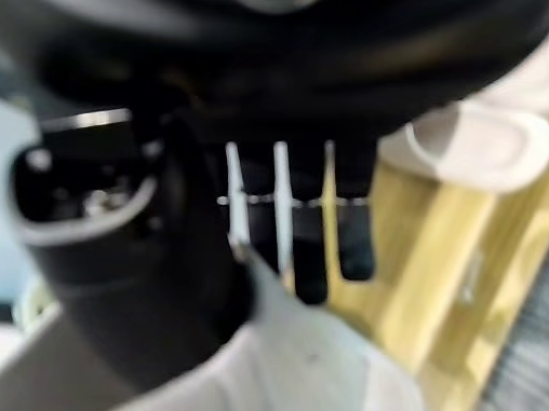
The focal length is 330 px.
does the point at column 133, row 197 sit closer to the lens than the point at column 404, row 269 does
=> Yes.
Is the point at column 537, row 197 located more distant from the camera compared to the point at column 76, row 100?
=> Yes.
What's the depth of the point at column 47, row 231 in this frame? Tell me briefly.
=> The camera is 5.9 cm from the point at column 47, row 231.
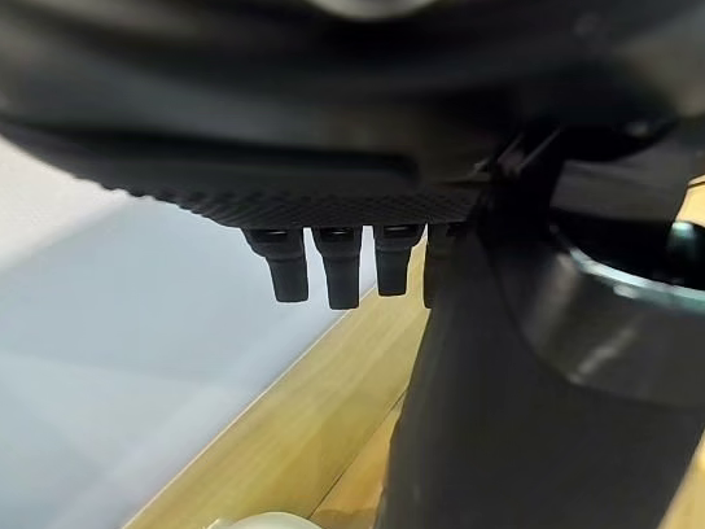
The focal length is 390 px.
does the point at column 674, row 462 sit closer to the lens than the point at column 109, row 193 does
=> Yes.
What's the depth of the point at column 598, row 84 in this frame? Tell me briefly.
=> The camera is 4.7 cm from the point at column 598, row 84.
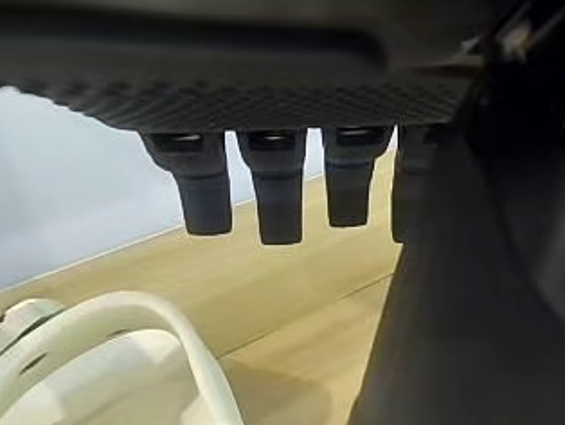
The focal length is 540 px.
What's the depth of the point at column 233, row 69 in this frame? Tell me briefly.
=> The camera is 6.2 cm from the point at column 233, row 69.
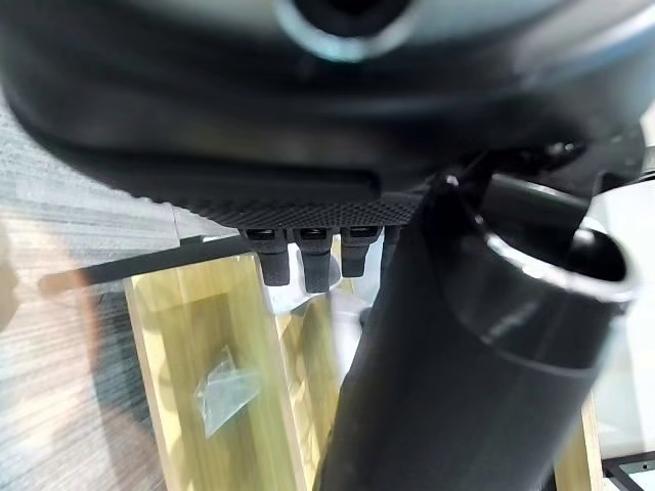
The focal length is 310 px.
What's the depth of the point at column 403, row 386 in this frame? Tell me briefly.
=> The camera is 6.8 cm from the point at column 403, row 386.
